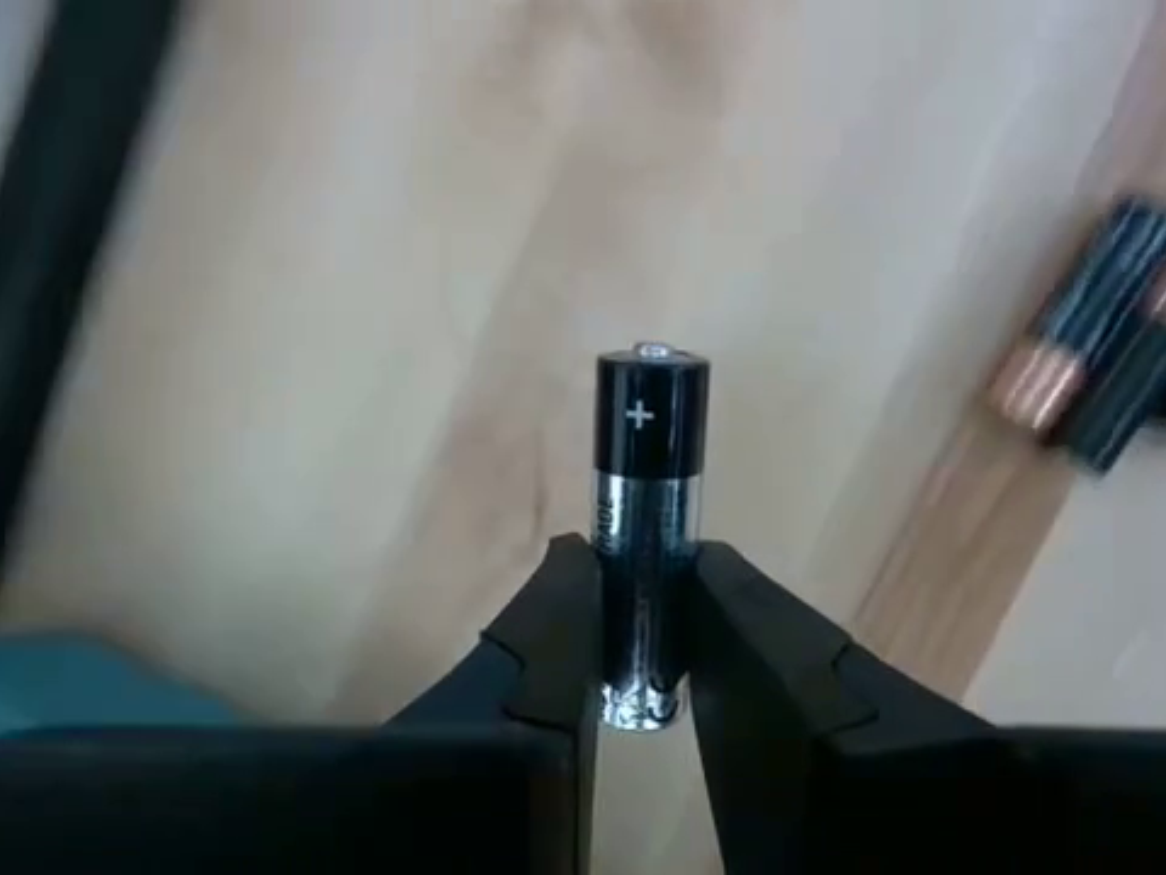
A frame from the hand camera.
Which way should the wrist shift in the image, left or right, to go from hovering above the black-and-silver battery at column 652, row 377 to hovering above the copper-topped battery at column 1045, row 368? Right
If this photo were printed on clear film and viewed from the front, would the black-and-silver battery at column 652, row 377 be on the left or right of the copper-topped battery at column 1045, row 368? Left
